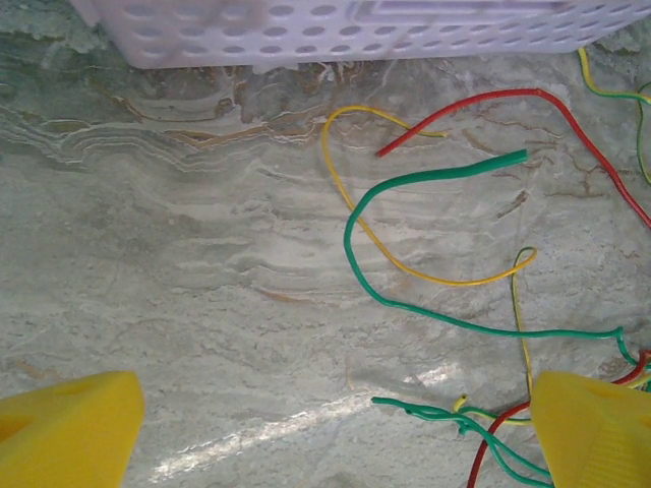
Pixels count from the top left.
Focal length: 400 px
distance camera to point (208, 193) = 18 cm
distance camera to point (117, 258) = 17 cm
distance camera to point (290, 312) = 19 cm
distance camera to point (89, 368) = 17 cm
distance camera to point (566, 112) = 23 cm
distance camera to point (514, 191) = 22 cm
